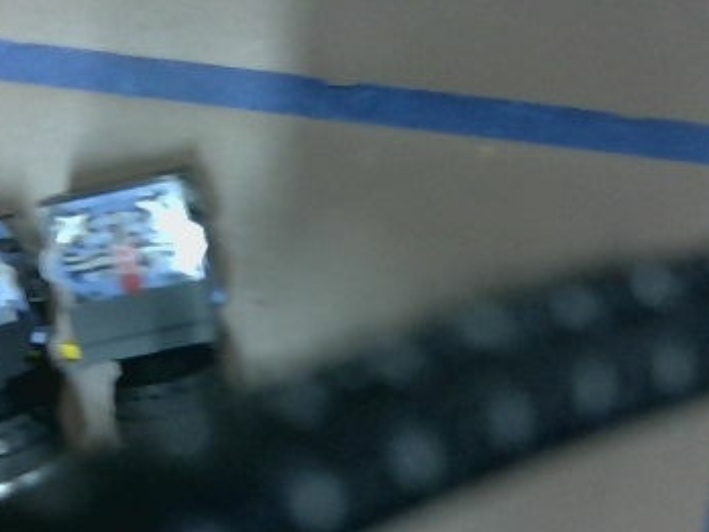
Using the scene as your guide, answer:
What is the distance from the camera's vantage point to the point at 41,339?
0.219 m

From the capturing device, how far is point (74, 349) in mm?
212

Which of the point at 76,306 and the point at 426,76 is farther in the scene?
the point at 426,76

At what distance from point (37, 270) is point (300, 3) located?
9.1cm

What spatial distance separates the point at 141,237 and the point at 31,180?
0.043m

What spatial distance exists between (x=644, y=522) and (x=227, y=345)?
12.5 cm

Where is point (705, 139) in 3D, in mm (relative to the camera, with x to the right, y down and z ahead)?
(88, -32, 244)

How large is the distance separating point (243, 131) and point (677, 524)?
16.0cm

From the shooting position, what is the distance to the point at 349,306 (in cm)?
24.4

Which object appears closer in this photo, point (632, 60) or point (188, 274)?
point (188, 274)

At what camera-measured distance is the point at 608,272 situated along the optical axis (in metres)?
0.249

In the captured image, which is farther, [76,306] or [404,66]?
[404,66]

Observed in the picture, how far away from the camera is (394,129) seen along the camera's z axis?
0.236 metres

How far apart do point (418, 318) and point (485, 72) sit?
0.211 feet

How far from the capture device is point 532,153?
9.47 inches

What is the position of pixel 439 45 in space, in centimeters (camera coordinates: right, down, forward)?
(2.1, -5.4, 23.3)

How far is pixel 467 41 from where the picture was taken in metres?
0.233

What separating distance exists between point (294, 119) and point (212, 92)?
21 mm

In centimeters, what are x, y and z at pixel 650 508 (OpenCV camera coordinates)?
(8.1, 6.6, 26.5)

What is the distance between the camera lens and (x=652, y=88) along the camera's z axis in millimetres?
240

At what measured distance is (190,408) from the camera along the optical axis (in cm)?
21.5
